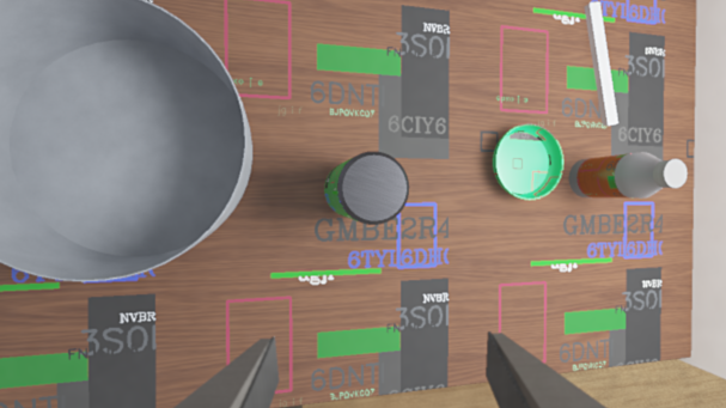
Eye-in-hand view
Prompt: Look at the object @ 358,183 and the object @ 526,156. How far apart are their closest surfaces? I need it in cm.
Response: 14.6 centimeters

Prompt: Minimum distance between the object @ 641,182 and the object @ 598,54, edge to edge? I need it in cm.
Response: 5.1 centimeters

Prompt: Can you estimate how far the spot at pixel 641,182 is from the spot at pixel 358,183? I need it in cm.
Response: 32.6 centimeters

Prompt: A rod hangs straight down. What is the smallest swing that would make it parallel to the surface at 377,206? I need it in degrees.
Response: 90 deg

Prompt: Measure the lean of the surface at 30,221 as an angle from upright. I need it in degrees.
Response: 3 deg

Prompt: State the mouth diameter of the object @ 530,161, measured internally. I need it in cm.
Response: 9.3 centimeters

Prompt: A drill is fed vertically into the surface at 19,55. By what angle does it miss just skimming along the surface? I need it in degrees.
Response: 2 deg

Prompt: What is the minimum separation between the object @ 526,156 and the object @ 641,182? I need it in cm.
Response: 3.1 centimeters

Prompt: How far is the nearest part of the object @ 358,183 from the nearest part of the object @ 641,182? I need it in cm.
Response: 26.7 centimeters

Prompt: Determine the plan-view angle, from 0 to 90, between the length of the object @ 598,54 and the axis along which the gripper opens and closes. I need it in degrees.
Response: 80 deg

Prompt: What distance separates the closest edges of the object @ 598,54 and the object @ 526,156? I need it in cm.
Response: 9.5 centimeters

